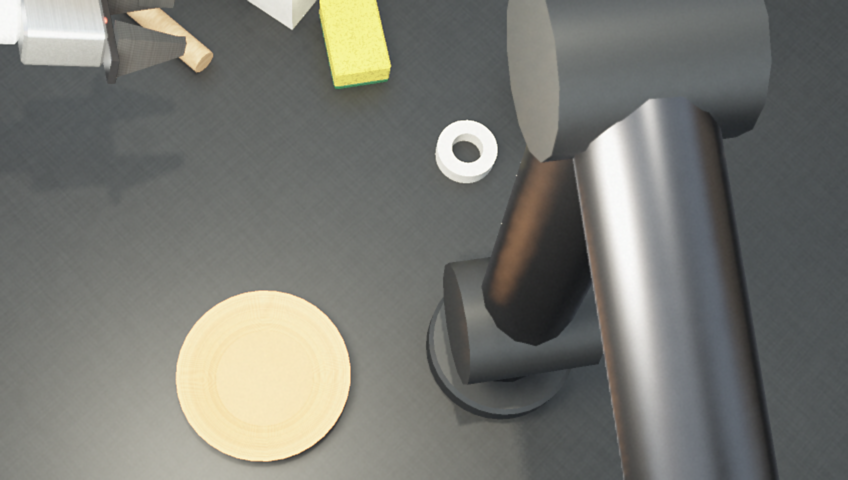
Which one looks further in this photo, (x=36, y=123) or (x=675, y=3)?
(x=36, y=123)

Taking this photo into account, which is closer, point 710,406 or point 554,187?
point 710,406

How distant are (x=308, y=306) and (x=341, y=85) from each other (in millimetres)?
234

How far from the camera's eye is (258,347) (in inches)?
43.14

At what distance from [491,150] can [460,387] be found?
0.796 ft

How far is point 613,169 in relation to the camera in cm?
61.1

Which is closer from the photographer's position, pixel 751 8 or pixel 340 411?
pixel 751 8

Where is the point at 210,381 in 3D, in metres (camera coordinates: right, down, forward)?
(-0.195, 0.129, 1.079)

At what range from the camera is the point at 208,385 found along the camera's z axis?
107.7cm

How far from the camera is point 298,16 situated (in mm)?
1197

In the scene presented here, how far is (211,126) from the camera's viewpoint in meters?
1.164

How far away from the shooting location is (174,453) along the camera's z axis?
106.3 centimetres

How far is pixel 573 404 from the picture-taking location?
1.113 m

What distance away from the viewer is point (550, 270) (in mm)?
819

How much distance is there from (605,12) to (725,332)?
0.172m

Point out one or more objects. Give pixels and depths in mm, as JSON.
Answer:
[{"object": "sponge", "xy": [354, 42], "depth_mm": 1170}]

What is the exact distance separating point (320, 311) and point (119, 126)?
0.900 feet

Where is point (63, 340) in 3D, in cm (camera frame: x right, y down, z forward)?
(-33.0, 9.2, 108.4)
